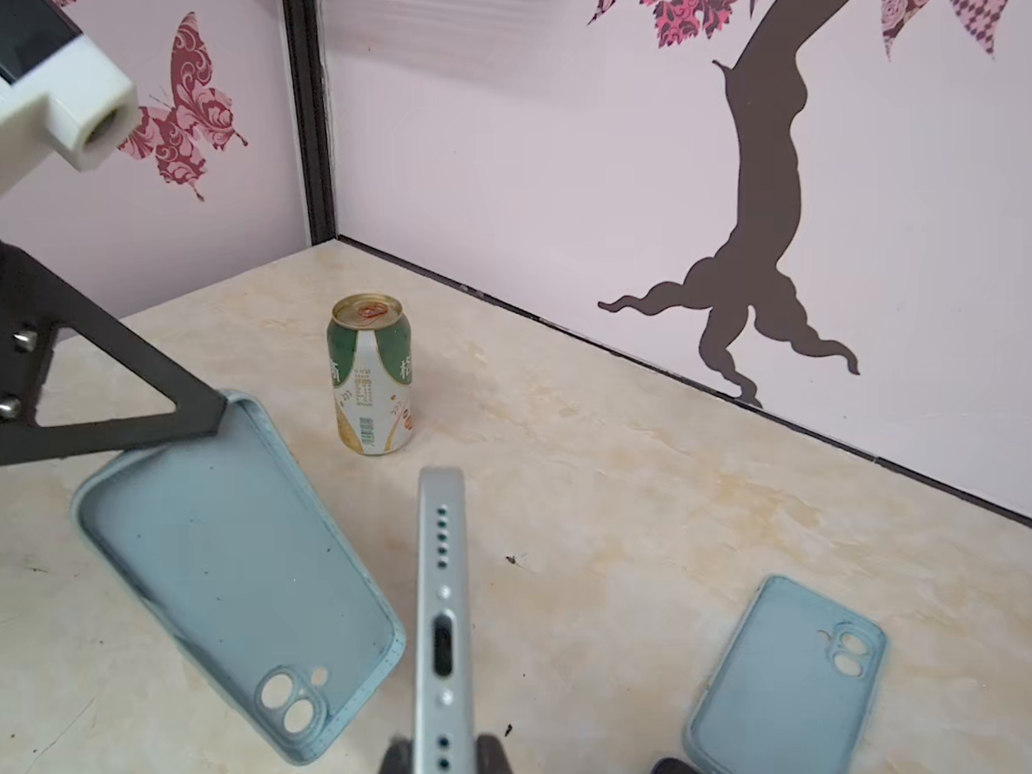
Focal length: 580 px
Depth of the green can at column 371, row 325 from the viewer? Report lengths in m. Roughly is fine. 0.43 metres.
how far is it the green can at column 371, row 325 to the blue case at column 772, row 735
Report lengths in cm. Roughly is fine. 35 centimetres.
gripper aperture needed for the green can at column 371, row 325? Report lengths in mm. 62 millimetres.
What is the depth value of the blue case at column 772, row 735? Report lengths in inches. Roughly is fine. 13 inches.
